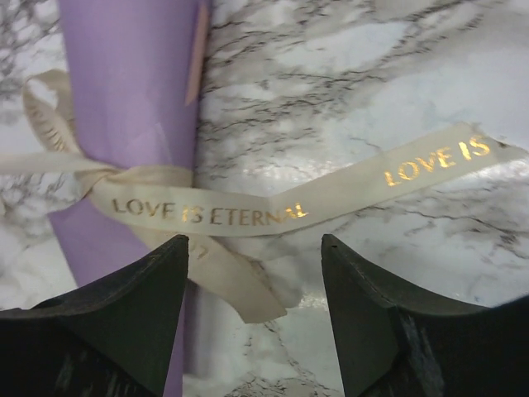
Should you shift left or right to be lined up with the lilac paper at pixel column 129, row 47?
left

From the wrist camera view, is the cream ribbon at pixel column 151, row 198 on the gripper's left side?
yes

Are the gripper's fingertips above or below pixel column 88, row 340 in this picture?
above

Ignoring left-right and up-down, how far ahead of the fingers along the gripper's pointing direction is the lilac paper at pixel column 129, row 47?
about 3.6 inches

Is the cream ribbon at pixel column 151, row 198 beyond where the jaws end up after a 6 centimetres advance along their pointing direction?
no

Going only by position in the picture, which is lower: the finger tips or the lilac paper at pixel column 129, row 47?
the finger tips

